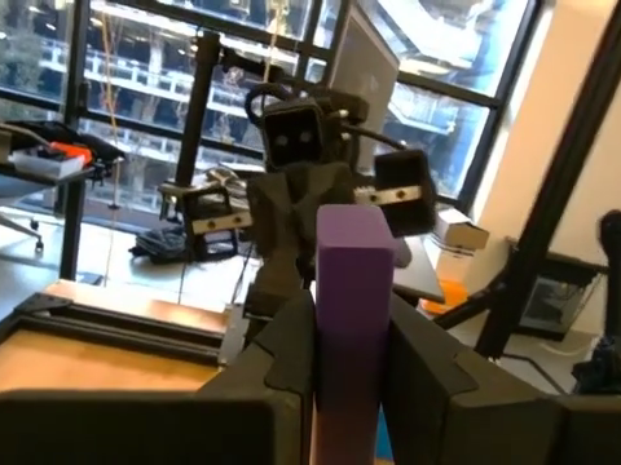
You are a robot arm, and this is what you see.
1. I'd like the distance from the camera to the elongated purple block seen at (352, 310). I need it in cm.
8.2
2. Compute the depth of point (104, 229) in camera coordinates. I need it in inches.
124.4
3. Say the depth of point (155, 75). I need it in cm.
319.2
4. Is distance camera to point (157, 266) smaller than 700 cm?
Yep
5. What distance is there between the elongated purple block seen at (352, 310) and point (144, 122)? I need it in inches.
139.3
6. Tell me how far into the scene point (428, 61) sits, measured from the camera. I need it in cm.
326.6
